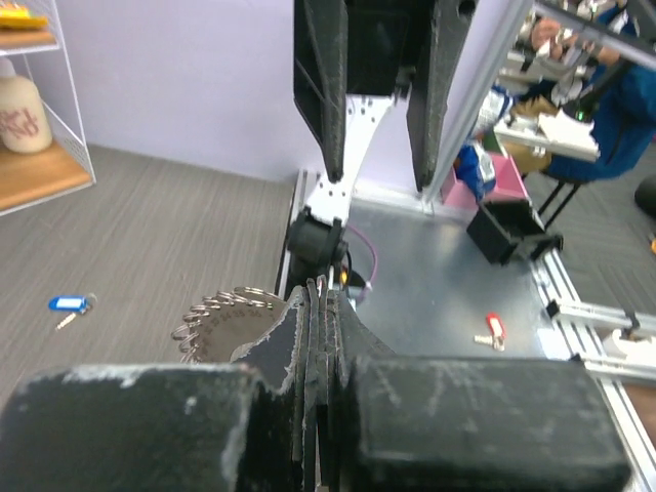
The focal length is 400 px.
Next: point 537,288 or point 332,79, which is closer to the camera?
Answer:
Point 332,79
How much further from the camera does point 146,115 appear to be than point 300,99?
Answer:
About 57.8 cm
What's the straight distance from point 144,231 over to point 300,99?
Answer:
About 55.1 cm
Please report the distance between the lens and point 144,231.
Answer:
About 68.1 cm
